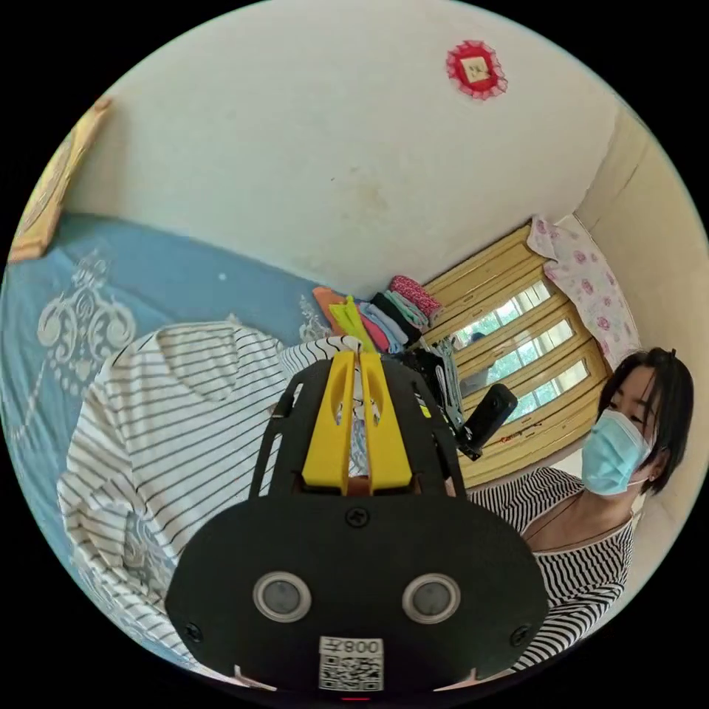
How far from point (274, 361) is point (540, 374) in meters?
2.083

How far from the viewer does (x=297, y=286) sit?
0.990 meters

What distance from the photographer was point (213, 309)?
532 mm

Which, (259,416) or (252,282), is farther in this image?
(252,282)

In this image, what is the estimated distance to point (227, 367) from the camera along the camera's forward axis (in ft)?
1.620

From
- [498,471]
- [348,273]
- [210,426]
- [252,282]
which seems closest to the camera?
[210,426]

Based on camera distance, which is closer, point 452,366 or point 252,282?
point 252,282

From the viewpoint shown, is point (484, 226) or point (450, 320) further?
point (450, 320)

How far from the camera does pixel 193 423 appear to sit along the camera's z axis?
354 mm

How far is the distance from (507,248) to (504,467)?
211.9 cm

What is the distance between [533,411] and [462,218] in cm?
175.2

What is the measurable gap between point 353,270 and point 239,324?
82.0 centimetres

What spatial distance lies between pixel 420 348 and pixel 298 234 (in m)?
1.004

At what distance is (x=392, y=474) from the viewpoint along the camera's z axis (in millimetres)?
63

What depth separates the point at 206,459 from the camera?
339 mm

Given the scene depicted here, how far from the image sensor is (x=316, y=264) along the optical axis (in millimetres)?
1002

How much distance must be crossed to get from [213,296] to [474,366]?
1.973 m

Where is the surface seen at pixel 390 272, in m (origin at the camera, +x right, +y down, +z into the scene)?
(0.228, -0.637, 1.398)

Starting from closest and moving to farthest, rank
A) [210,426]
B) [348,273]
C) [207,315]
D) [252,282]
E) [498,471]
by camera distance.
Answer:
[210,426] → [207,315] → [252,282] → [348,273] → [498,471]

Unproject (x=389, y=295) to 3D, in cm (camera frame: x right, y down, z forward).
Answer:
(22.1, -46.7, 141.7)

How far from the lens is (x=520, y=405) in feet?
5.144

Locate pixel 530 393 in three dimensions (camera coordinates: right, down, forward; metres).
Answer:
(1.592, 0.301, 1.502)

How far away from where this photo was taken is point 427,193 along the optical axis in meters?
0.783
